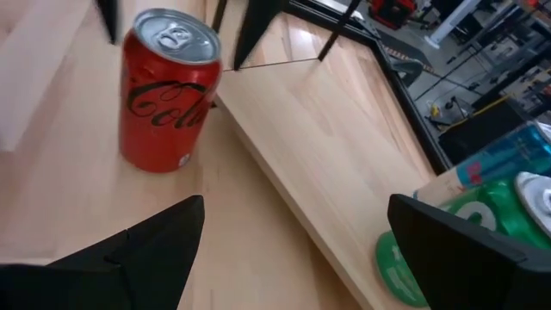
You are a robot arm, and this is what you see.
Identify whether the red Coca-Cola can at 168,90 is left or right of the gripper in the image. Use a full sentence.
For alignment with the red Coca-Cola can at 168,90, the direction of travel is left.
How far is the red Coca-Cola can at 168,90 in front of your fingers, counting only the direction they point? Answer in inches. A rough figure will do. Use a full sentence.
Looking down the gripper's axis, the fingertips are behind the red Coca-Cola can at 168,90 by 3 in.
